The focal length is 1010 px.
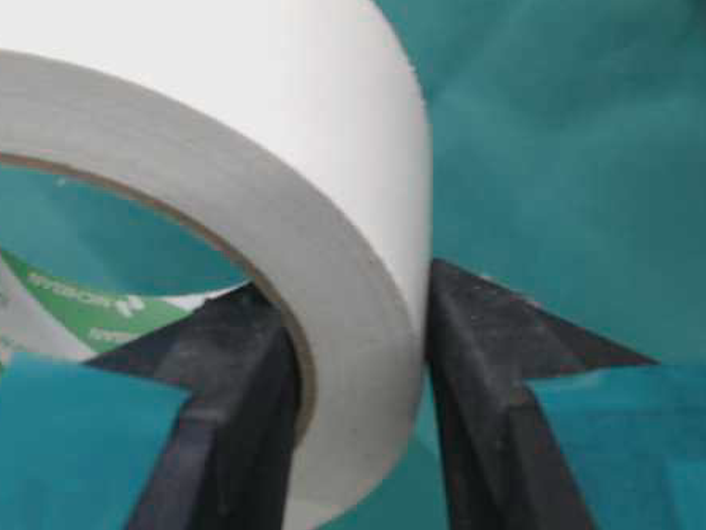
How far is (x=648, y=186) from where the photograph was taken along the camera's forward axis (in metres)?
0.37

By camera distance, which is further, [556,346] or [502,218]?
[502,218]

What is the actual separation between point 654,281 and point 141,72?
29.7 cm

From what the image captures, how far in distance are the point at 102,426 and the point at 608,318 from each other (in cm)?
31.0

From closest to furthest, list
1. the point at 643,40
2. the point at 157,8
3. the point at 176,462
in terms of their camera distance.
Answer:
the point at 176,462, the point at 157,8, the point at 643,40

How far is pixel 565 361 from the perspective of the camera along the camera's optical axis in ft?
0.34

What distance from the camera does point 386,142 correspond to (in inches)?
5.05

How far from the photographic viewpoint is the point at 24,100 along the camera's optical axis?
0.10 meters

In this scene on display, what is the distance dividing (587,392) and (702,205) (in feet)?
0.97

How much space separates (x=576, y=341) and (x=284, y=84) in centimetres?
4.3

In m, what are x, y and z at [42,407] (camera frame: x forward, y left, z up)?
(0.083, 0.026, -0.012)

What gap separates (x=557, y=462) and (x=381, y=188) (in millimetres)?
51

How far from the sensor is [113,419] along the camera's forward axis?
8.2 centimetres

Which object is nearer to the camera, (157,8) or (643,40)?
(157,8)

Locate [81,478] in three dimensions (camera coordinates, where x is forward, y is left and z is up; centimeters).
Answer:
(7.5, 2.0, -1.6)

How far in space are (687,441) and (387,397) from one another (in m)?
0.06

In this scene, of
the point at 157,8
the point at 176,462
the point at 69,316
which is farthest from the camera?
the point at 69,316

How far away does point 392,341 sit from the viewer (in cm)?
12.6

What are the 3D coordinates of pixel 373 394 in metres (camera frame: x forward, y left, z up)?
(0.134, -0.003, -0.017)

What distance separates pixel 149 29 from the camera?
104 millimetres

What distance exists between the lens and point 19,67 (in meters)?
0.10

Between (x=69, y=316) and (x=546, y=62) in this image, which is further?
(x=546, y=62)

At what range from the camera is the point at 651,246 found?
1.205 feet
